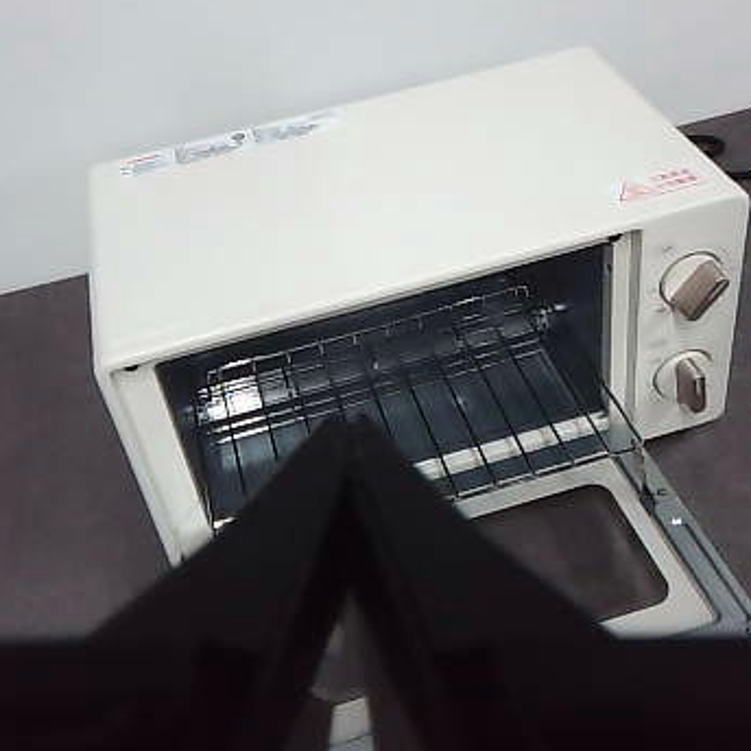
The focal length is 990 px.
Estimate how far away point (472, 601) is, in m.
0.08
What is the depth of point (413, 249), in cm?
53.7
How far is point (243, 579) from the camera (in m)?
0.09
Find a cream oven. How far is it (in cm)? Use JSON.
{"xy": [487, 263], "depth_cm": 52.1}
